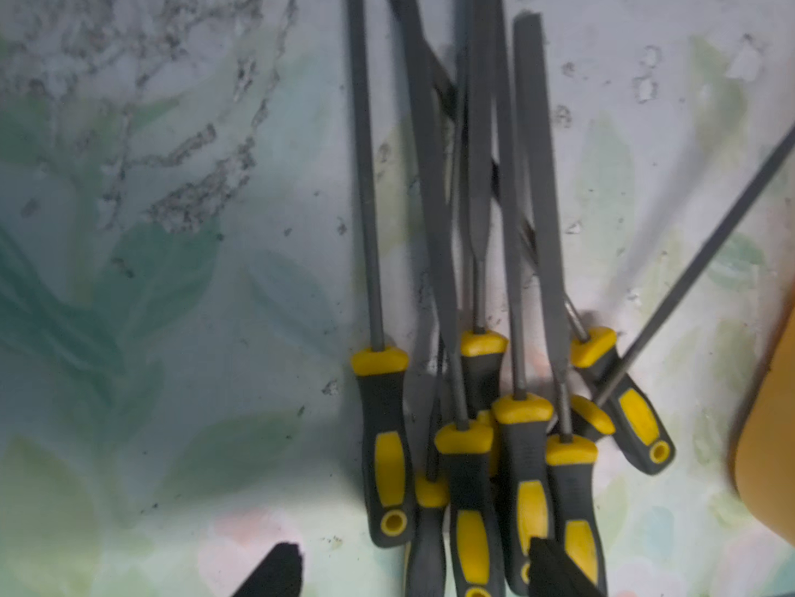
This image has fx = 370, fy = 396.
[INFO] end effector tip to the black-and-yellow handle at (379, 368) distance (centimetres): 4
